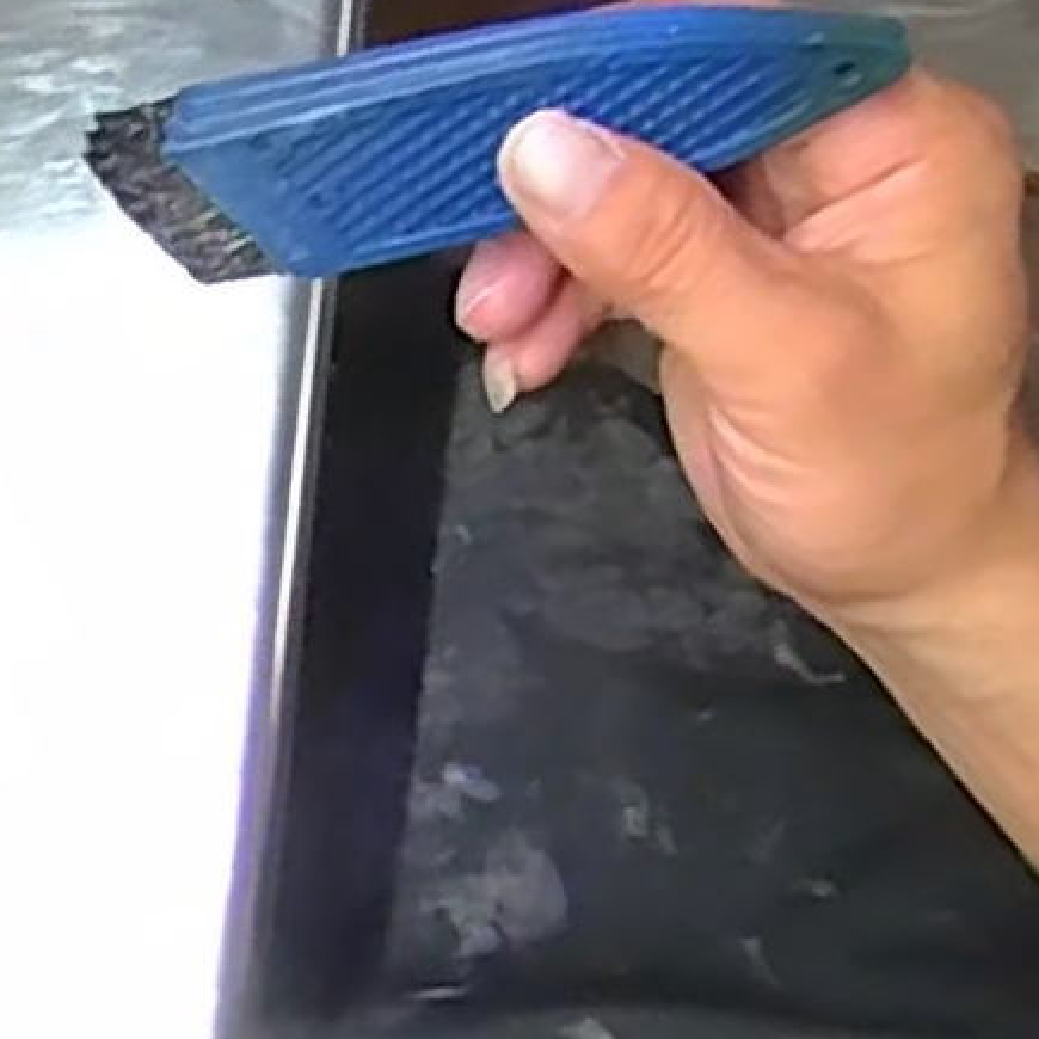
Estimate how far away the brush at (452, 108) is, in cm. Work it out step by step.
Opposite edges: (123, 212), (911, 50)
Physical size across the view ≈ 13.6 cm
Size in pixels = sqrt((911 - 123)^2 + (212 - 50)^2) = 804 px
Focal length ≈ 1730 px
Depth = focal length * physical size / size in pixels = 1730 * 13.6 / 804 = 29.3 cm
